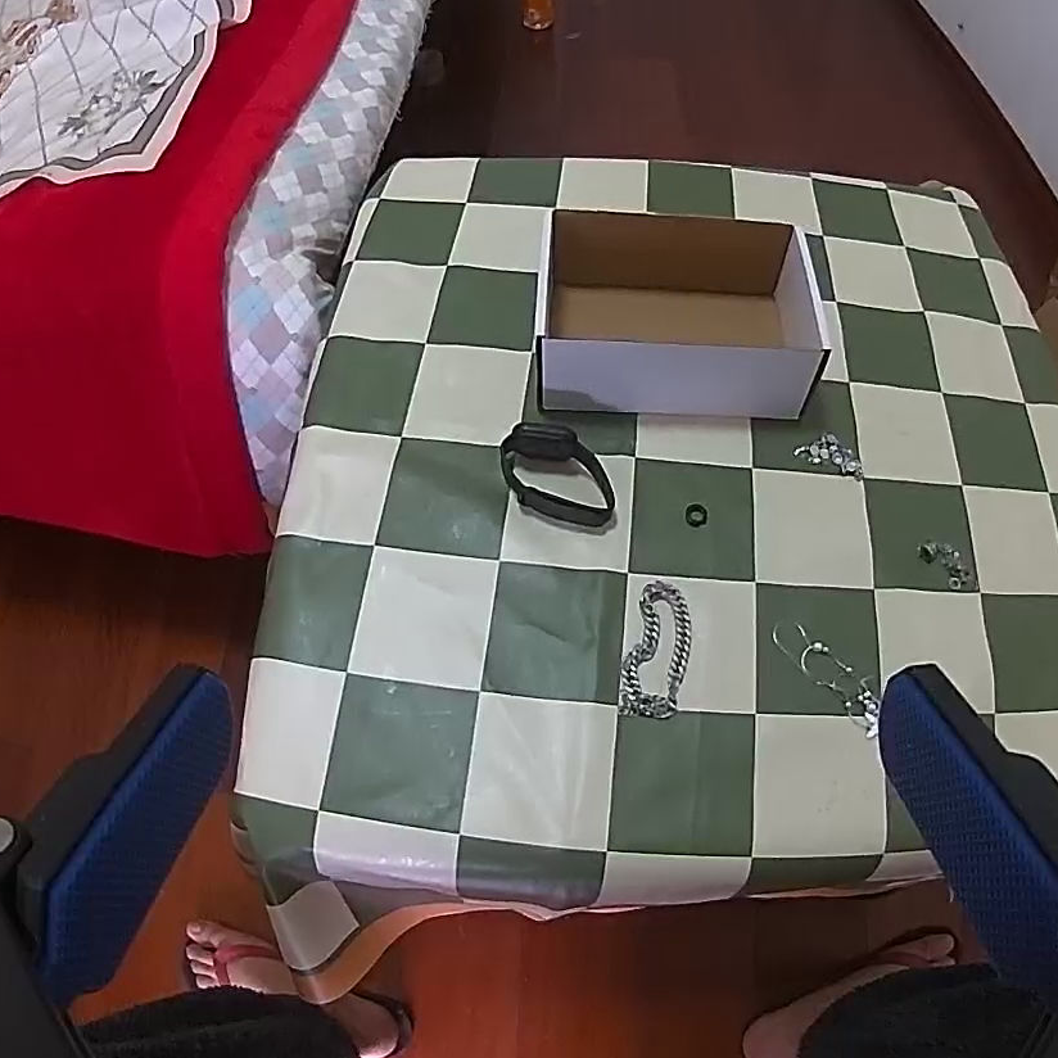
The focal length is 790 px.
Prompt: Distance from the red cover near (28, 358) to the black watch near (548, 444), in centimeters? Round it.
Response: 46 cm

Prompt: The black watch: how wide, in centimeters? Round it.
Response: 7 cm

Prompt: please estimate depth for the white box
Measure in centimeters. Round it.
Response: 57 cm

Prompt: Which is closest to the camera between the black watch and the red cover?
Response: the black watch

